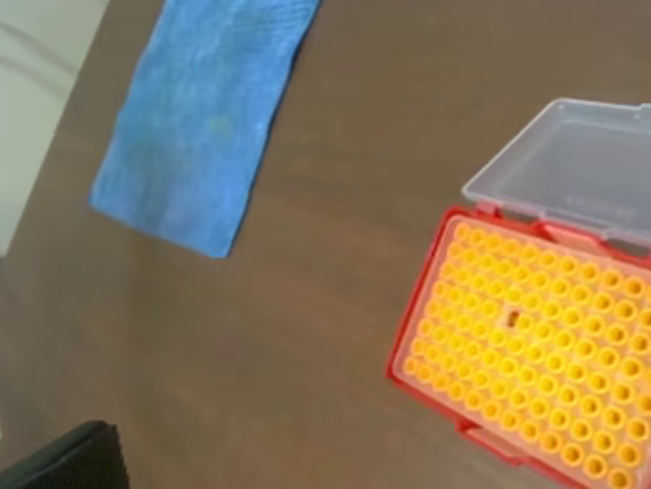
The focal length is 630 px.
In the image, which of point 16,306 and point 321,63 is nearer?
point 321,63

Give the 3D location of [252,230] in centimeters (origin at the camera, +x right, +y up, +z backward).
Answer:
(-5.4, 1.1, -49.2)

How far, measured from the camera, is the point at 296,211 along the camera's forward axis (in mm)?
458

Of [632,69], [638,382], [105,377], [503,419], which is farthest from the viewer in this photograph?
[105,377]

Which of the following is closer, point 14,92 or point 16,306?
point 16,306

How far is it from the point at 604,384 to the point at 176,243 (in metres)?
0.42

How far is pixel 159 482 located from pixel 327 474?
0.583 ft

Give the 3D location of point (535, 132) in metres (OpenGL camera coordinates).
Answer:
(0.108, 0.058, -0.312)

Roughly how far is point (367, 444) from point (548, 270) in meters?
0.17

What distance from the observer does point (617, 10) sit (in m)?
0.31

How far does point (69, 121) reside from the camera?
2.795ft

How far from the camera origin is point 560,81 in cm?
32.6

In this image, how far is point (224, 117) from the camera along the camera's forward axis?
22.31 inches

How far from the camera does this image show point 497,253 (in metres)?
0.26

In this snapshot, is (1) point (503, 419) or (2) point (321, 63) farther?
(2) point (321, 63)

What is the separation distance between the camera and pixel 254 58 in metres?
0.56

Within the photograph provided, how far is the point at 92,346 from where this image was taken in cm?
63.0

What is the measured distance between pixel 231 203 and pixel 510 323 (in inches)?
12.43

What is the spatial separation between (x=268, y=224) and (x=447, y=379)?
0.818ft

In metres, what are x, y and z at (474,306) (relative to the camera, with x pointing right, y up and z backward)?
(0.064, -0.027, -0.264)

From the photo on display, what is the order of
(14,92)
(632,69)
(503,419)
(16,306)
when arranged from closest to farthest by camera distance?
(503,419) → (632,69) → (16,306) → (14,92)

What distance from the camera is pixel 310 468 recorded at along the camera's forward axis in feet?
1.25

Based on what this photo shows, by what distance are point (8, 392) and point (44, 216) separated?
216mm
